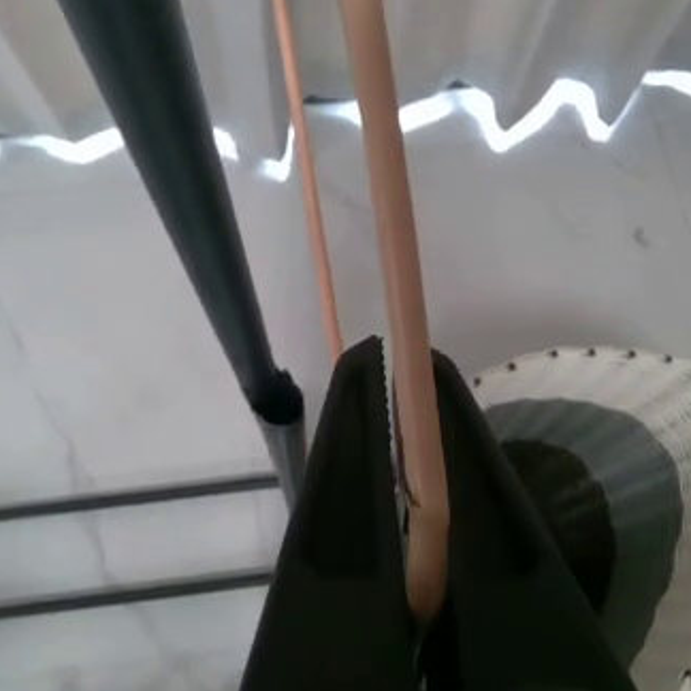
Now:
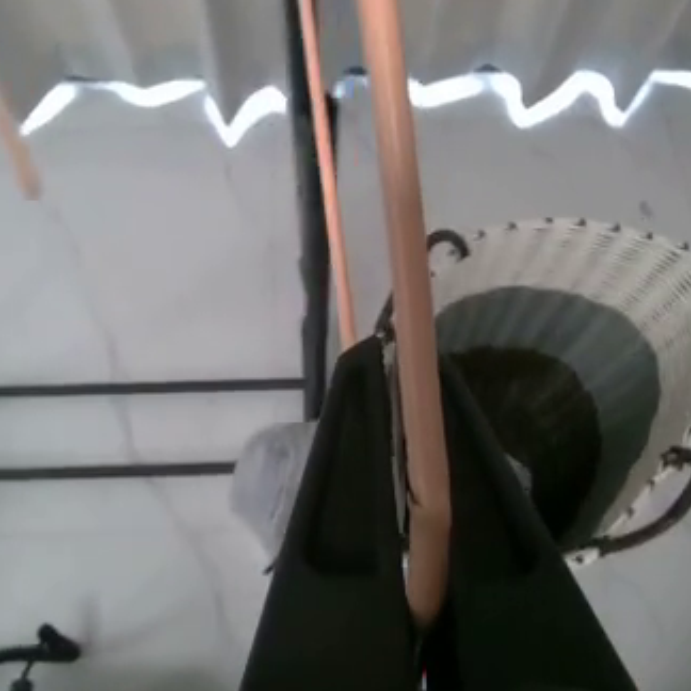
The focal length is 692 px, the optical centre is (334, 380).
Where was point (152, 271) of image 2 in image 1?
[105, 361]
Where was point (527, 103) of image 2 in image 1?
[504, 123]
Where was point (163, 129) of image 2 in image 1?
[99, 189]
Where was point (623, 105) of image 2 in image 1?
[609, 117]
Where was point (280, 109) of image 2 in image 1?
[231, 154]
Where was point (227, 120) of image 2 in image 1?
hidden
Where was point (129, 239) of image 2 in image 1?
[75, 325]
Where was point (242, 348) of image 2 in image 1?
[214, 442]
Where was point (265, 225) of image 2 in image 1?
hidden
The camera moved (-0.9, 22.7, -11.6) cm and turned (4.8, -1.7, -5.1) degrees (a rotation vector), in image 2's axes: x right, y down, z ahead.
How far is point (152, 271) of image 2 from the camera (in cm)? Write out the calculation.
In image 1: (105, 361)
Lens distortion: small
Without the rotation = (105, 361) rotated by (-4.8, 1.7, 5.1) degrees = (128, 400)
Parallax in y = 400 - 271 = 129 px
Pixels from centre = 400 - 380 = 20 px
Depth = (focal length × move down - pixels from centre × move ahead) / parallax = (692 × 22.7 - 20 × (-11.6)) / 129 = (15708.4 - (-232)) / 129 = 15940.4 / 129 = 123.6 cm
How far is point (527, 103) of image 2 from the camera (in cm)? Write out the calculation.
In image 1: (504, 123)
Lens distortion: small
Without the rotation = (504, 123) rotated by (-4.8, 1.7, 5.1) degrees = (540, 202)
Parallax in y = 202 - 103 = 99 px
Pixels from centre = 202 - 380 = -178 px
Depth = (focal length × move down - pixels from centre × move ahead) / parallax = (692 × 22.7 - (-178) × (-11.6)) / 99 = (15708.4 - 2064.8) / 99 = 13643.6 / 99 = 137.8 cm
